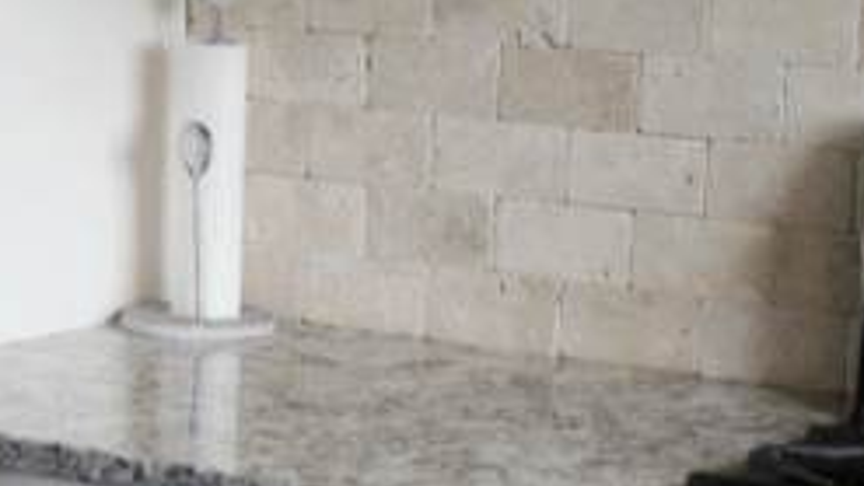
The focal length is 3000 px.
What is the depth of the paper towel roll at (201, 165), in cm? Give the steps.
Edge pixels: (208, 43), (202, 316)
Real span ≈ 28.0 cm
Span in pixels = √((208 − 202)² + (316 − 43)²) = 273 px
Depth = focal length × real span ÷ span in pixels = 3000 × 28.0 ÷ 273 = 307.7 cm
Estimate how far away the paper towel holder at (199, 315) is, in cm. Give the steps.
Edge pixels: (195, 120), (195, 346)
Real span ≈ 23.1 cm
Span in pixels = 346 − 120 = 226 px
Depth = focal length × real span ÷ span in pixels = 3000 × 23.1 ÷ 226 = 306.6 cm
